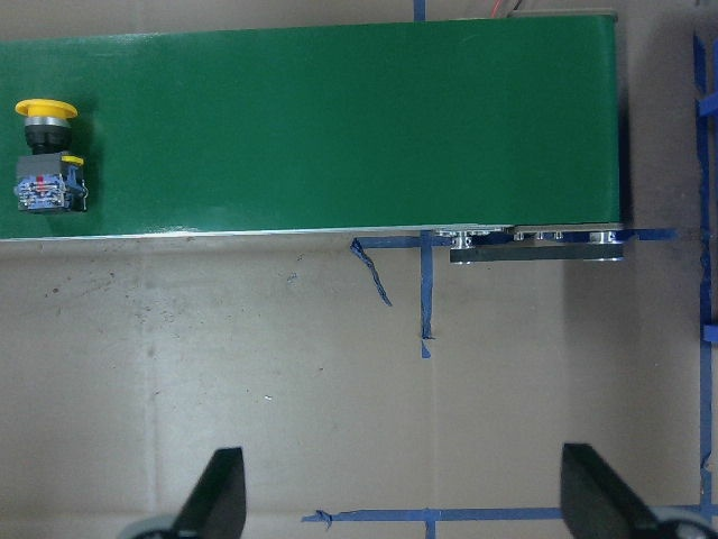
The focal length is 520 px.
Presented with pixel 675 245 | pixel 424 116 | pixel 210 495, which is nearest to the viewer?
pixel 210 495

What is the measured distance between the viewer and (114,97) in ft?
1.287

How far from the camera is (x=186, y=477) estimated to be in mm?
468

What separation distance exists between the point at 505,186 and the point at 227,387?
292mm

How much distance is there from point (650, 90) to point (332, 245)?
0.304 m

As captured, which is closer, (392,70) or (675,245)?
(392,70)

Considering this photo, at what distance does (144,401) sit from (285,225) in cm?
22.0

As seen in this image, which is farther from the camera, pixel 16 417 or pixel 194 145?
pixel 16 417

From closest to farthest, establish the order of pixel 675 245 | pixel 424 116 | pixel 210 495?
pixel 210 495
pixel 424 116
pixel 675 245

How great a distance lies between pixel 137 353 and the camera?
0.467 m

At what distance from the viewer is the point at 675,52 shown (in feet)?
1.458

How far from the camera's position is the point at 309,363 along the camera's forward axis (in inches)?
18.20

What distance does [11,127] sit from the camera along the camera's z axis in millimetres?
396

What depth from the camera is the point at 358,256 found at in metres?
0.459

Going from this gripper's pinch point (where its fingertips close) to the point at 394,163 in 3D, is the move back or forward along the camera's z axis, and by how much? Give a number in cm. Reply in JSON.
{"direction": "forward", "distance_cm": 22.6}

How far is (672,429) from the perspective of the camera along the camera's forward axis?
17.81 inches

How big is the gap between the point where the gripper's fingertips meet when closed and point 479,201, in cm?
26.0

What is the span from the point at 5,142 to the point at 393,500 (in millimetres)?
431

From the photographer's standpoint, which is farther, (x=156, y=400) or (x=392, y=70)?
(x=156, y=400)

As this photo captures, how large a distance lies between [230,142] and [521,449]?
35.4 cm

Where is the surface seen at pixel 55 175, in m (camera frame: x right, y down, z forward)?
(-0.219, -0.067, 0.374)

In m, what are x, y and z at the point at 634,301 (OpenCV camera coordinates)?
(0.236, 0.028, 0.451)

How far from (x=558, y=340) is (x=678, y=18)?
0.967 feet

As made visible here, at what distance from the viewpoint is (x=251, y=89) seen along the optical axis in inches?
15.29

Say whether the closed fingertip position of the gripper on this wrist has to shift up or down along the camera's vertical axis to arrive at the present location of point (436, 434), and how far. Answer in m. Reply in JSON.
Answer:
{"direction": "down", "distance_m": 0.087}

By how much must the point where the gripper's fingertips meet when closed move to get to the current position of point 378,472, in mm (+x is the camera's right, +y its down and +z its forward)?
(4, 122, 302)

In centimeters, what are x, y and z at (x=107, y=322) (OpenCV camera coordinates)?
(-22.8, 4.8, 46.7)
